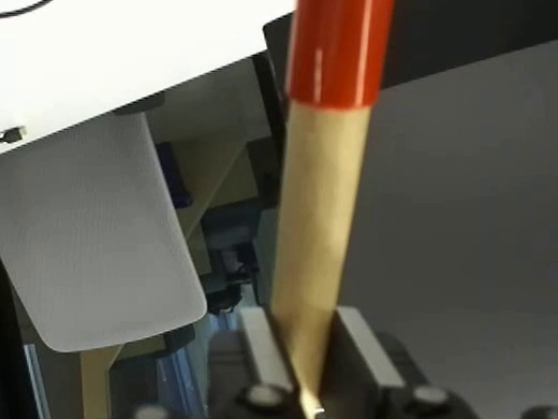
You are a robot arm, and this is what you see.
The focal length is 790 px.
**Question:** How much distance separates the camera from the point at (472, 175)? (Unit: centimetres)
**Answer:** It's roughly 57.0 centimetres from the lens.

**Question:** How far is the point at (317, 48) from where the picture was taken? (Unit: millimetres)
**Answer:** Maybe 141 millimetres.

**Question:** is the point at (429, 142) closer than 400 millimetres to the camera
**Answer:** No

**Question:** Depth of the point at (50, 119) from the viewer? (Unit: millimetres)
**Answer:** 1234 millimetres from the camera.

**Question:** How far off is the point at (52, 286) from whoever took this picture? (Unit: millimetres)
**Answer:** Somewhere near 1616 millimetres.

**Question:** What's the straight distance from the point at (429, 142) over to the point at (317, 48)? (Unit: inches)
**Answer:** About 17.4 inches.

